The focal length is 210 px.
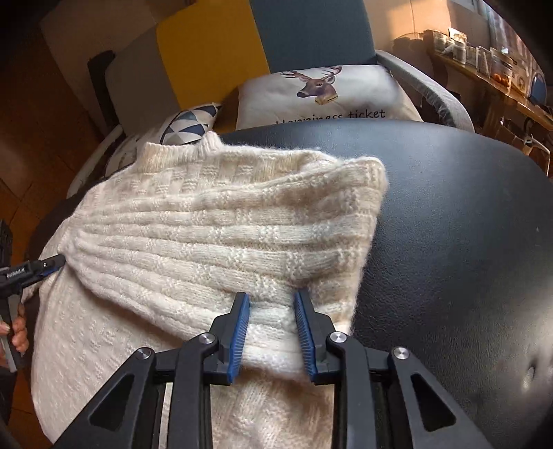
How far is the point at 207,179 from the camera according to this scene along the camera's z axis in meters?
0.20

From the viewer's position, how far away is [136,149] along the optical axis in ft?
1.91

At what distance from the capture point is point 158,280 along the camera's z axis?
0.15 m

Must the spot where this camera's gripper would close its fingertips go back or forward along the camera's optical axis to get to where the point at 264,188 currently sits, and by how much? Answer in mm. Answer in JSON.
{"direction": "forward", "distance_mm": 35}

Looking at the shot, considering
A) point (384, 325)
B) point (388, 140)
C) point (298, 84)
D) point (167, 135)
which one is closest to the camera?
point (384, 325)

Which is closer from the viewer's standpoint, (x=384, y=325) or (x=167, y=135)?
(x=384, y=325)

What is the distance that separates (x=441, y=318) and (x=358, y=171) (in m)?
0.12

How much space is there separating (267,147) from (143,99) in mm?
858

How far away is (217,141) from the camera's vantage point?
224mm

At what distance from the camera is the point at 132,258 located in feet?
0.55

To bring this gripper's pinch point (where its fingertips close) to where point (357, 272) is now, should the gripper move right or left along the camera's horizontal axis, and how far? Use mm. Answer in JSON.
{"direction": "right", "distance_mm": 49}

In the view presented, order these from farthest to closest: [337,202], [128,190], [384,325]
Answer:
[128,190] > [337,202] > [384,325]

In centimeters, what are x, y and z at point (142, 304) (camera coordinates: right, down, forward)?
(-10.1, 4.9, 13.8)

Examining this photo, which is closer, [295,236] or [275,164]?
[295,236]

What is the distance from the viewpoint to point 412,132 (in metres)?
0.19

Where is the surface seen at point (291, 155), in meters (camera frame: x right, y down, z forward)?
(0.017, -0.076, 0.177)

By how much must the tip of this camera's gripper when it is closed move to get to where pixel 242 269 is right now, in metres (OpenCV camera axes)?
(-0.021, -0.018, 0.010)

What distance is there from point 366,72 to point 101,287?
29.04 inches

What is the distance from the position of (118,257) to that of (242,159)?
158mm

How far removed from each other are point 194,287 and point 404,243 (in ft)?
0.51

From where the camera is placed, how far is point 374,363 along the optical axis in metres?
0.07

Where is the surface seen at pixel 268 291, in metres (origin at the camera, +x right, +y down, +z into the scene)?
(-0.002, 0.031, 0.129)

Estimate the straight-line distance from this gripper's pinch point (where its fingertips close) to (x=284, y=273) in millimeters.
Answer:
18

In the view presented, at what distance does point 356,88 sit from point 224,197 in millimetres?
508

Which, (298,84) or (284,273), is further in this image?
(298,84)

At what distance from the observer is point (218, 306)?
0.426 feet

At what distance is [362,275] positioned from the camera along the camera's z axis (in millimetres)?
132
